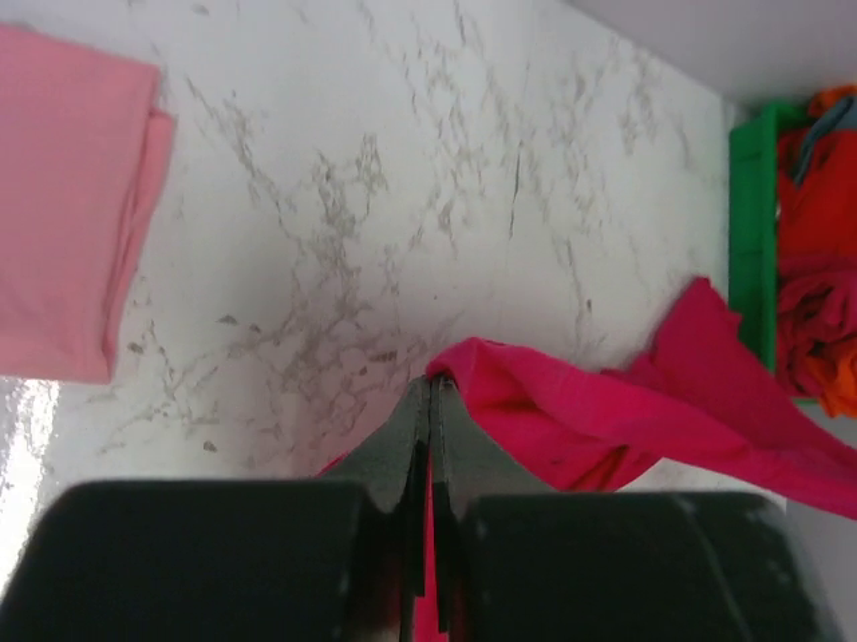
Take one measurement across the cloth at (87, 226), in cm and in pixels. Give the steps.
Physical size ≈ 21.0 cm
Edge pixels: (87, 48), (87, 380)
Size in pixels = 380 - 48 = 332 px
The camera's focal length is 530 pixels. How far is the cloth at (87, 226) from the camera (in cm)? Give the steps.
Distance from the camera = focal length * physical size / size in pixels = 530 * 21.0 / 332 = 33.5 cm
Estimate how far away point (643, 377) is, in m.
0.57
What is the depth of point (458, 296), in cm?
47.6
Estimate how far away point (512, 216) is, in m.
0.51
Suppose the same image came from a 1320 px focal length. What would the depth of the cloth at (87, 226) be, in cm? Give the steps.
Distance from the camera = focal length * physical size / size in pixels = 1320 * 21.0 / 332 = 83.5 cm
